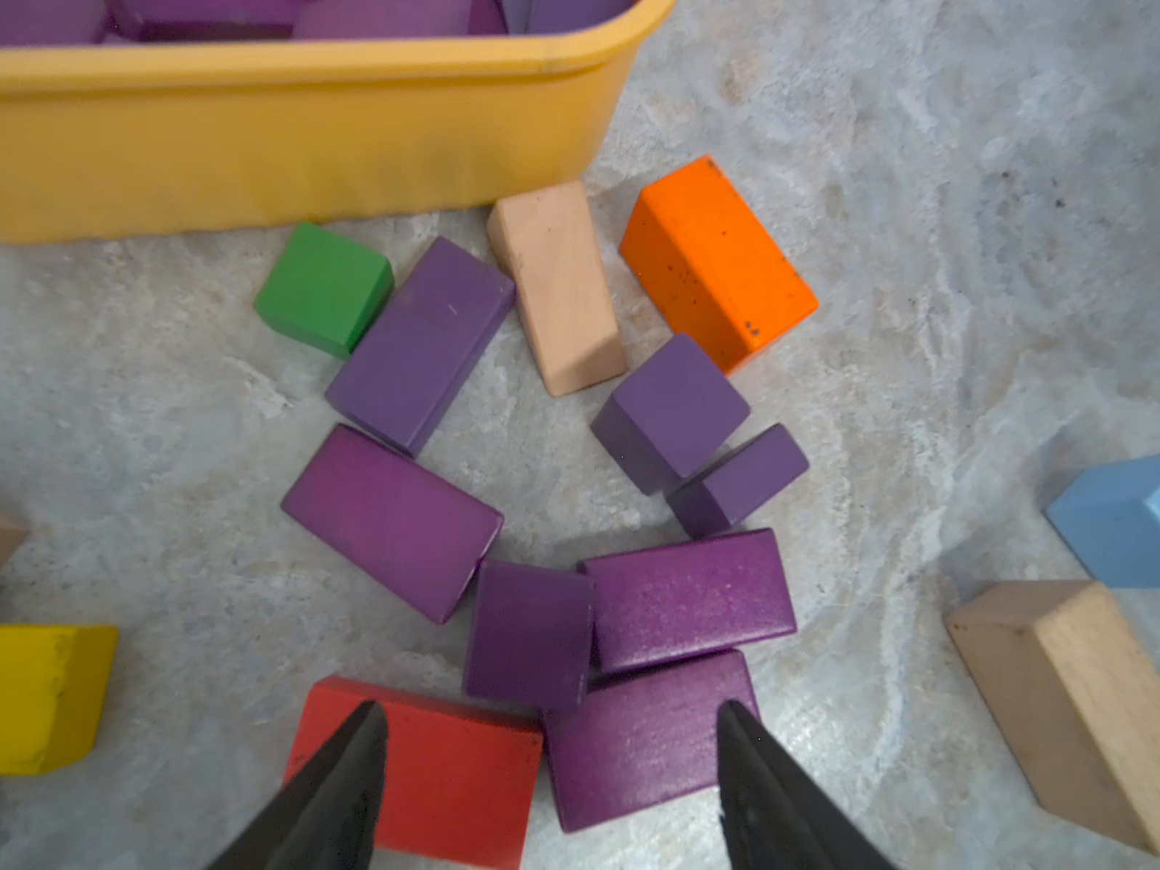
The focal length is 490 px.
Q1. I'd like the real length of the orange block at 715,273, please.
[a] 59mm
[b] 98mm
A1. a

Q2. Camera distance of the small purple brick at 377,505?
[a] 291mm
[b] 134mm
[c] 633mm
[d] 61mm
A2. b

